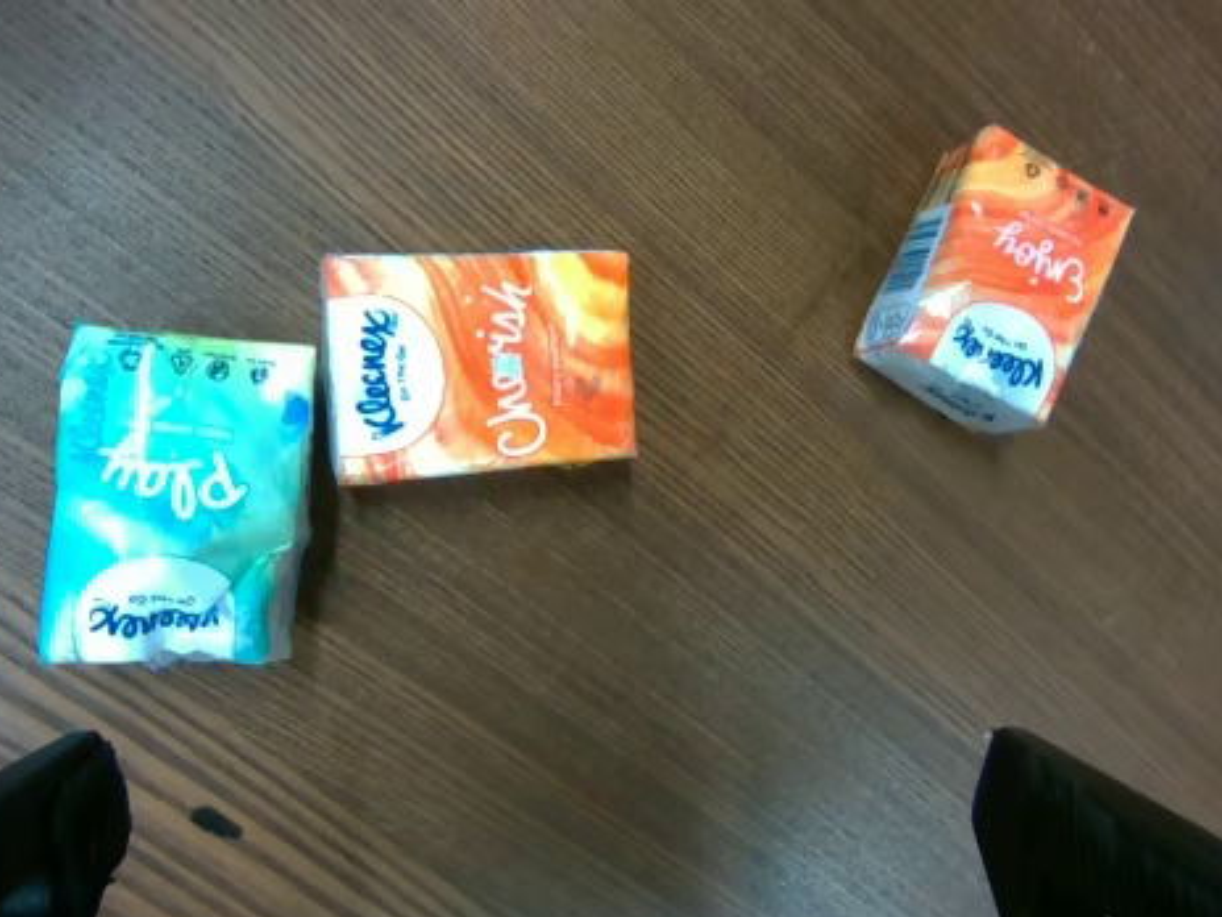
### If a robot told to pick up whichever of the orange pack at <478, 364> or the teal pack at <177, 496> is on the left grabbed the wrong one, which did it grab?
the orange pack

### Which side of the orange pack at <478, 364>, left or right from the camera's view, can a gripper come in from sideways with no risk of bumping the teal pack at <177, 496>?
right

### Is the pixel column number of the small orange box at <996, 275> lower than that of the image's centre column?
no

